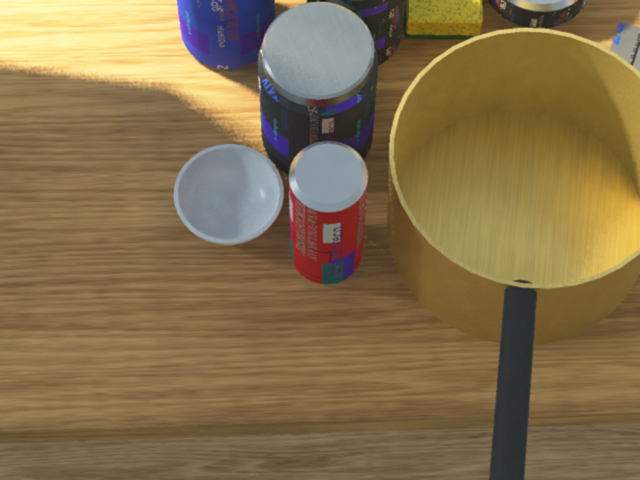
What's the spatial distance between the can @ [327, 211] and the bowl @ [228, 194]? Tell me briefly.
The vector from the can @ [327, 211] to the bowl @ [228, 194] has a length of 0.16 m.
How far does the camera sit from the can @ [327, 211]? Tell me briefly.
In camera coordinates, the can @ [327, 211] has a depth of 1.18 m.
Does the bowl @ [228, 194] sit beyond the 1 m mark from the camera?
yes
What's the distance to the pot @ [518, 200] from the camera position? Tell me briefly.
The distance between the lens and the pot @ [518, 200] is 1.32 m.
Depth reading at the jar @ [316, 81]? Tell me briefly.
Measured from the camera, the jar @ [316, 81] is 1.22 m away.
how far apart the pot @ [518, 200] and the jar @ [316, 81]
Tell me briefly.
A straight line from the pot @ [518, 200] to the jar @ [316, 81] would be 0.20 m long.
